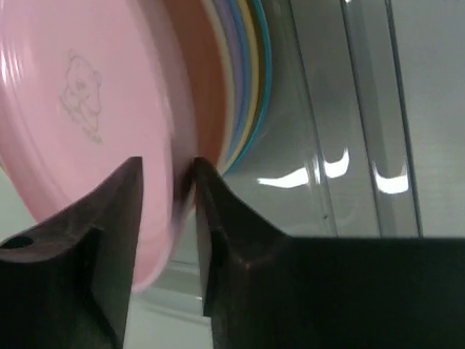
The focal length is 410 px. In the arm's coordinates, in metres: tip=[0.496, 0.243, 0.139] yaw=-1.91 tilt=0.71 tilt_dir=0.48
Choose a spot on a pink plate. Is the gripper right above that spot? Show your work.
Pink plate: at (75, 56)
Spot straight below the gripper: (222, 125)
Offset right in the picture ≈ -0.088 m
Offset up in the picture ≈ 0.019 m
Picture right, in the arm's axes = (cos(yaw), sin(yaw)) = (cos(-1.91), sin(-1.91)) = (-0.333, -0.943)
Picture up, in the arm's axes = (-sin(yaw), cos(yaw)) = (0.943, -0.333)
Move = offset right × picture right + offset up × picture up = -0.088 × (-0.333, -0.943) + 0.019 × (0.943, -0.333) = (0.047, 0.077) m
New position = tip + move = (0.496, 0.243) + (0.047, 0.077) = (0.543, 0.320) m
Distance to move = √(0.047² + 0.077²) = 0.090 m
Lined up (within 0.02 m)? 0.090 ≥ 0.02, so no
